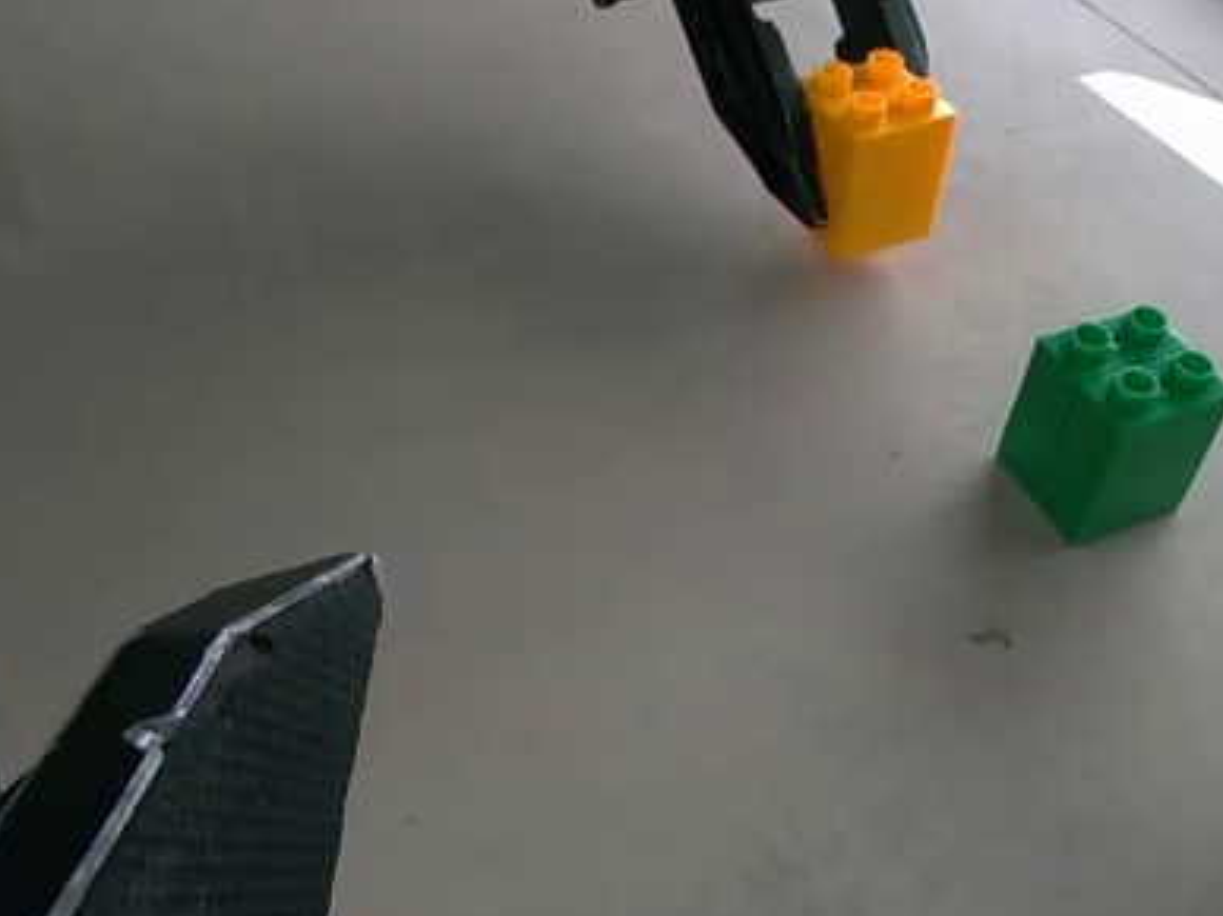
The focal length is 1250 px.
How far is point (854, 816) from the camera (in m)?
0.223
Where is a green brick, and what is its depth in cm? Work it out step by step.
Pixel: (1110, 434)
Edge pixels: (1034, 499), (1189, 345)
Apparent span = √((1189 - 1034)² + (499 - 345)²) = 218 px
Real span ≈ 4.6 cm
Depth = focal length · real span / apparent span = 1250 · 4.6 / 218 = 26.4 cm
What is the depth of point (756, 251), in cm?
33.3
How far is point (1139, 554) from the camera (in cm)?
27.1
